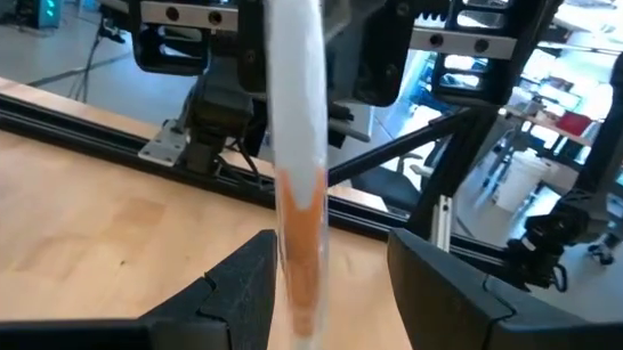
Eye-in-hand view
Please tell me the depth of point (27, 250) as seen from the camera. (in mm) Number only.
323
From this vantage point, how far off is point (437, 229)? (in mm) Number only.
555
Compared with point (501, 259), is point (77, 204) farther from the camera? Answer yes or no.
no
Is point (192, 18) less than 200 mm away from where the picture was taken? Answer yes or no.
yes
